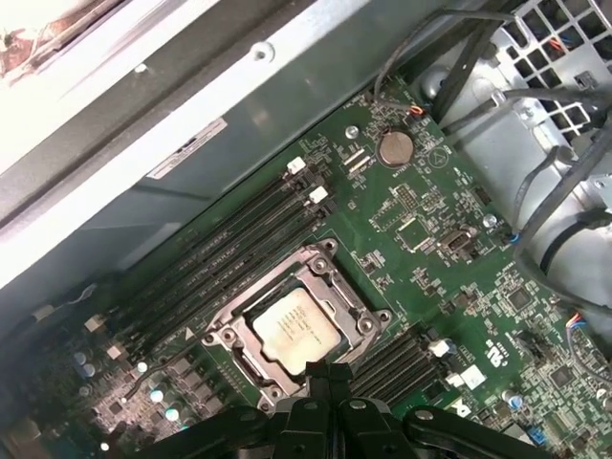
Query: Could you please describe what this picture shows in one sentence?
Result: The picture looks down into an open computer case, where a green motherboard holds a processor, memory slots, a round coin-cell battery and some cables, with a black gripper at the bottom edge.
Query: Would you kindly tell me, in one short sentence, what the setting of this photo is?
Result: It is the inside of an open metal computer case.
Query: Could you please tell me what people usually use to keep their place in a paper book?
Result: A bookmark
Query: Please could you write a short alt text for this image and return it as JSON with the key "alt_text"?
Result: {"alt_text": "A black gripper over a green circuit board with a processor in its socket, inside an open metal case"}
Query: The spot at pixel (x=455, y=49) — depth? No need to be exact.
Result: Approx. 0.24 metres.
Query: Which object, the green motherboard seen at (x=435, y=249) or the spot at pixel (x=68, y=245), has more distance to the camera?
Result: The green motherboard seen at (x=435, y=249).
